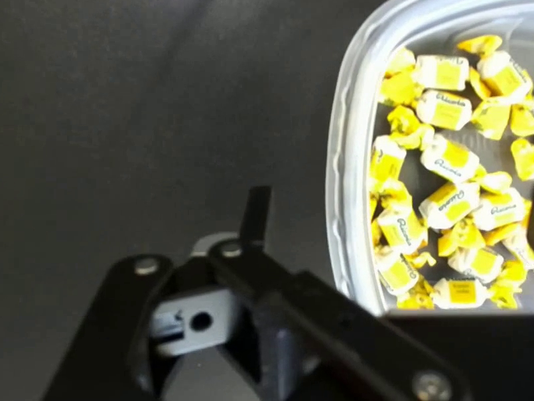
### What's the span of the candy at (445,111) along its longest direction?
around 2.5 centimetres

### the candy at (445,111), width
around 1.5 centimetres

